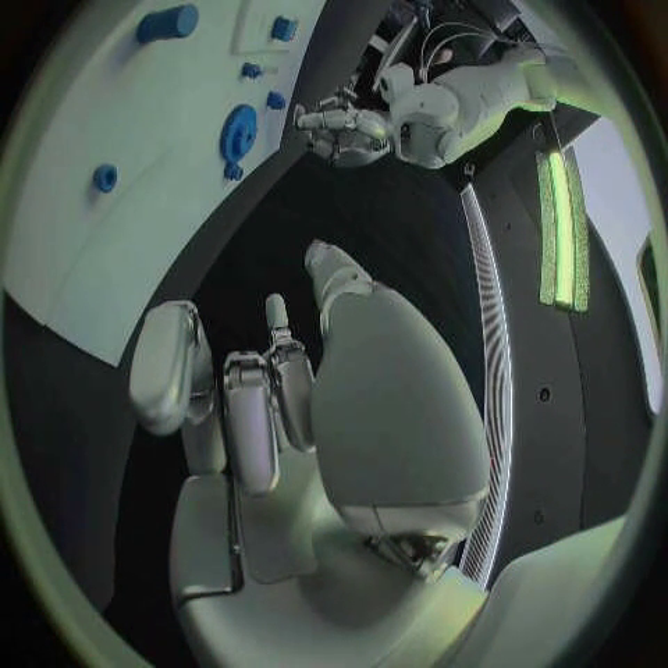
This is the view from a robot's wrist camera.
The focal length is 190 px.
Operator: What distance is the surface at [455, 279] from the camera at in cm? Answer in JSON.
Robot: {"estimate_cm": 119.3}
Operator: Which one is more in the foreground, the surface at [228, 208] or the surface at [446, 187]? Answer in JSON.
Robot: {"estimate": "surface at [228, 208]"}
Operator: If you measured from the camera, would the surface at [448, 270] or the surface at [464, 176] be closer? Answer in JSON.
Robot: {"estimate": "surface at [448, 270]"}
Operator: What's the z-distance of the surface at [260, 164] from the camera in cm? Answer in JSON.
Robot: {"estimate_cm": 27.6}
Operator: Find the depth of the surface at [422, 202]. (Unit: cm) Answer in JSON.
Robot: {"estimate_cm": 129.6}
